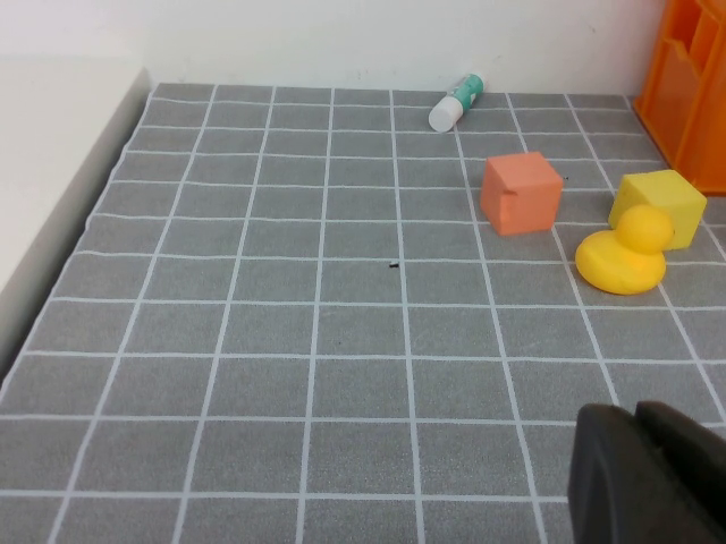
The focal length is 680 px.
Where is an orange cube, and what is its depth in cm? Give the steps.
Location: (520, 186)
Opposite edges: (481, 198), (561, 189)
Size in pixels = √((561 − 481)² + (198 − 189)²) = 81 px
Actual size ≈ 5.1 cm
Depth = focal length × actual size / size in pixels = 680 × 5.1 / 81 = 42.8 cm
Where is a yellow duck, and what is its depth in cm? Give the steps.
Location: (621, 260)
Opposite edges: (615, 230), (653, 287)
Size in pixels = √((653 − 615)² + (287 − 230)²) = 69 px
Actual size ≈ 3.8 cm
Depth = focal length × actual size / size in pixels = 680 × 3.8 / 69 = 37.4 cm
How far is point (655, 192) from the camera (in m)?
0.407
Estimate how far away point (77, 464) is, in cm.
29.9
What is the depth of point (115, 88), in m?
0.537
